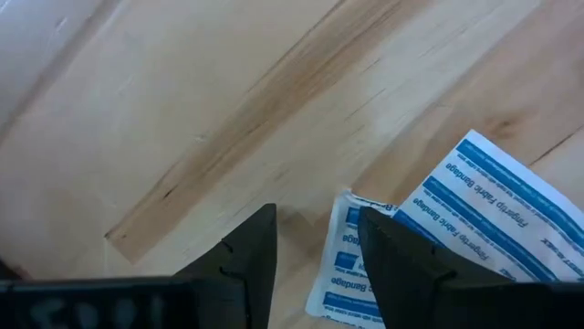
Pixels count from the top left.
Horizontal direction for moving the white packet at (341, 302) to the blue-printed strip at (494, 233)? (left/right) right
To put the knuckle bandage packet at (484, 208) where the white packet at (341, 302) is, should it go right or left in the photo? left
Which way, up or down in the image, would the white packet at (341, 302) have to slide to end up at the blue-printed strip at (494, 233)? up
The knuckle bandage packet at (484, 208) doesn't move. Which direction in the frame, up or down, does the white packet at (341, 302) have to travel to reach it? up
